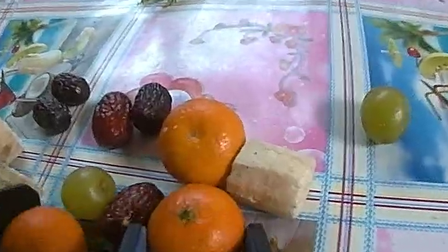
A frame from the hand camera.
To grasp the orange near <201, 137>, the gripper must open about 31 millimeters.
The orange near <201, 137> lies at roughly 133 millimeters from the camera.
